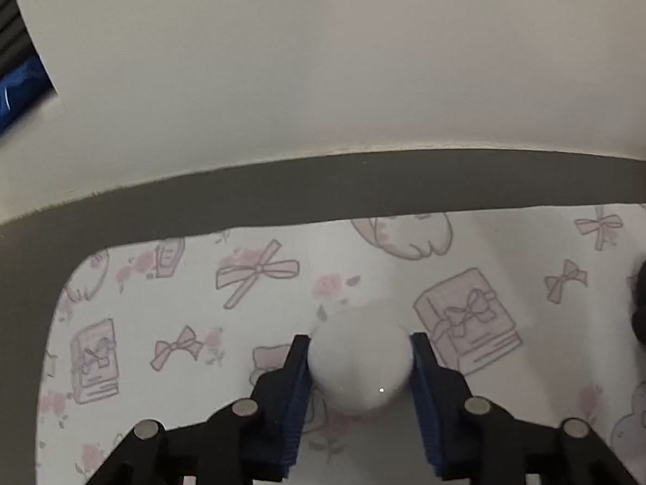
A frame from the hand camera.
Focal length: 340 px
Would you mind estimating how wide the round white bulb is?
a: 0.023 metres
b: 0.034 metres
c: 0.016 metres
b
Give the depth of the round white bulb relative to the camera.
a: 0.359 metres
b: 0.237 metres
c: 0.104 metres
d: 0.157 metres
c
